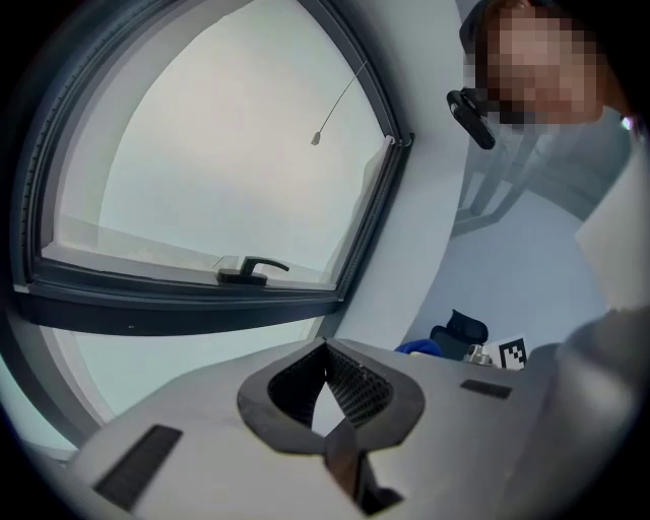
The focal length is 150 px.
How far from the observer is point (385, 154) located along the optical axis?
1.882 ft

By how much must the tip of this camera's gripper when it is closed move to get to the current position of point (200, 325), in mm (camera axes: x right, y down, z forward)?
(-237, 66, 120)

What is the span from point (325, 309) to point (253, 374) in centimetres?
52.6

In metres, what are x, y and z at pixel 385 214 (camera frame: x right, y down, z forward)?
(0.262, -0.199, 0.609)

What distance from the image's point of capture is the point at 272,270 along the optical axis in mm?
410

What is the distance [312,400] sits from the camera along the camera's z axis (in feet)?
0.275

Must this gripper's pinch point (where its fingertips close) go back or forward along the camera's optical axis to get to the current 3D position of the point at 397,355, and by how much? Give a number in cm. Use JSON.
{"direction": "back", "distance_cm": 3.4}

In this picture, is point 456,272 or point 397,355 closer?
point 397,355

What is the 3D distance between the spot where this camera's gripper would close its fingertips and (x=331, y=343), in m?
0.015

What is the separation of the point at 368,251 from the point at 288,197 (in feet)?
1.290

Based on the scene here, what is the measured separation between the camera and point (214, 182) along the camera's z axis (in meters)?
0.226

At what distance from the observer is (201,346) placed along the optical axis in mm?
303

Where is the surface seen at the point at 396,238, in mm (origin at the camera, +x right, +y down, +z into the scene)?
(292, -94, 576)

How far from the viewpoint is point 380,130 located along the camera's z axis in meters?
0.513

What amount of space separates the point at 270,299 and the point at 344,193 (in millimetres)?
410

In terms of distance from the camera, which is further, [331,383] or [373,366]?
[331,383]

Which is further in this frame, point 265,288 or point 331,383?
point 265,288

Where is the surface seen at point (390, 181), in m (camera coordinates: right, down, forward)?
(0.283, -0.341, 0.577)

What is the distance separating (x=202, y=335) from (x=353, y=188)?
2.130 ft

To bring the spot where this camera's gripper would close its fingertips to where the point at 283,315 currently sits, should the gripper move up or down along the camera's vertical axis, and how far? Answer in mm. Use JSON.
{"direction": "down", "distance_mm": 93}

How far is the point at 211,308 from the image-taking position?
0.230 meters

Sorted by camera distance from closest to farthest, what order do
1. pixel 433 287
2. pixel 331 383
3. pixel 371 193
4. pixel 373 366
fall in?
pixel 373 366
pixel 331 383
pixel 433 287
pixel 371 193

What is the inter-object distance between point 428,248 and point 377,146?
1.515 ft

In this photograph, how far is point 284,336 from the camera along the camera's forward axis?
1.814ft

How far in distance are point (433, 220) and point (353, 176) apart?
1.110ft

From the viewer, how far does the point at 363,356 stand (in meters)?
0.077

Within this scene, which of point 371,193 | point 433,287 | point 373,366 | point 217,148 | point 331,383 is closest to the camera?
point 373,366
